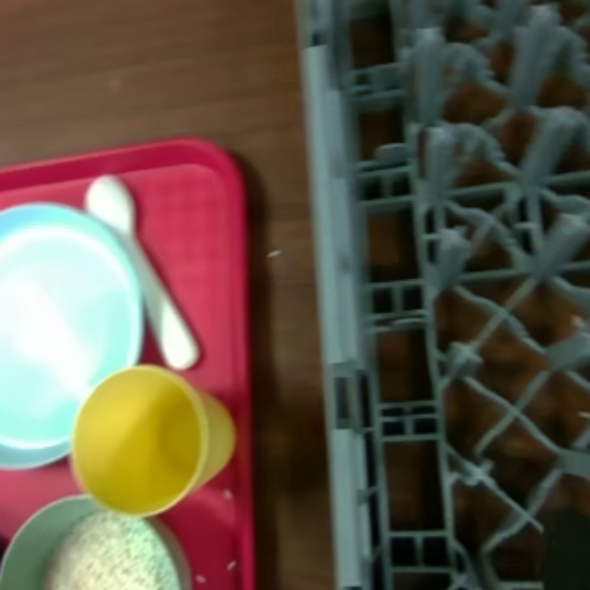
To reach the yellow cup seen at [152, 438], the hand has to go left.
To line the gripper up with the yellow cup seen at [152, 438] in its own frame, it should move 7.1 cm left and 14.8 cm down.
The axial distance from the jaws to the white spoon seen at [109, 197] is 33.6 cm.
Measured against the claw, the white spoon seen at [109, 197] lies left.
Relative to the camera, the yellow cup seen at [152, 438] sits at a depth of 36.5 cm.
